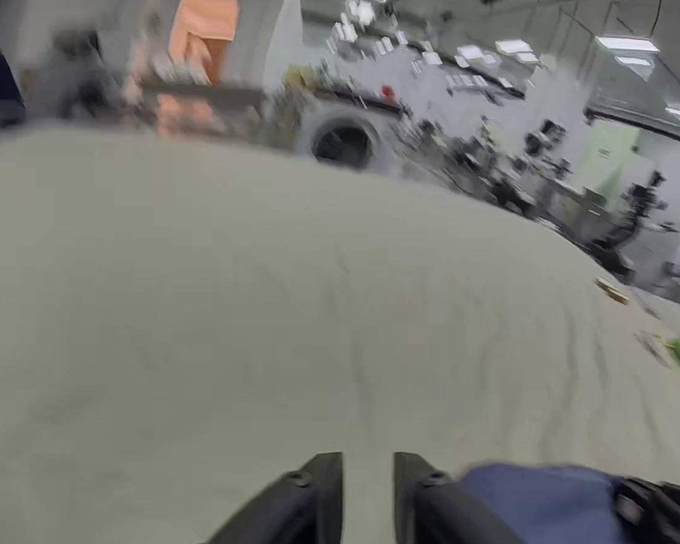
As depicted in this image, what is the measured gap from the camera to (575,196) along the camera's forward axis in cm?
433.8

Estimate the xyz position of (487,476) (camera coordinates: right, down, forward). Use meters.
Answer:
(0.108, 0.151, 0.211)

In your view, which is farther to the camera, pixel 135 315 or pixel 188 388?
pixel 135 315

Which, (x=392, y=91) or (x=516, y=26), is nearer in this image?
(x=392, y=91)

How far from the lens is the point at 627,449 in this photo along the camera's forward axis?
26.3 centimetres

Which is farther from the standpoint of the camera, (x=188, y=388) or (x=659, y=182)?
(x=659, y=182)

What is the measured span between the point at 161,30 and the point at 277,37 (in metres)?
2.28

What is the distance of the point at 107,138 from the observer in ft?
2.56

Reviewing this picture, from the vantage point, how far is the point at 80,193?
1.464 ft

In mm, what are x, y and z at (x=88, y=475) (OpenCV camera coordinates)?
(-149, 111, 143)

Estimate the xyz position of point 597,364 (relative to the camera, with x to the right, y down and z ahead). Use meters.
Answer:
(0.380, 0.130, 0.406)

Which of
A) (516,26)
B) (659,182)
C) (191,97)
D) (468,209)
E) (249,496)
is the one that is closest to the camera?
(249,496)

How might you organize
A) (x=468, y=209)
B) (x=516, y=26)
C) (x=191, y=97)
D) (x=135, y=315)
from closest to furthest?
(x=135, y=315), (x=468, y=209), (x=191, y=97), (x=516, y=26)

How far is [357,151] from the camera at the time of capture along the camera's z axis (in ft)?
7.33

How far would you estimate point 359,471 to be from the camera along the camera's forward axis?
204 mm

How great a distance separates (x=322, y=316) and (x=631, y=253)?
5442mm

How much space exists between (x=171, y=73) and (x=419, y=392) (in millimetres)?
2184

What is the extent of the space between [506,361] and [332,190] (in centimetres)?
52.9

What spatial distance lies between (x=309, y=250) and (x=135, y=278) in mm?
224

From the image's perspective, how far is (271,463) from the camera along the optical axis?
193 millimetres

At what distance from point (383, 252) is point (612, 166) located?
561.3 cm

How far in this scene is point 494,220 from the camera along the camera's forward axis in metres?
1.00

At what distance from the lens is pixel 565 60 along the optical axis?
525.6 centimetres
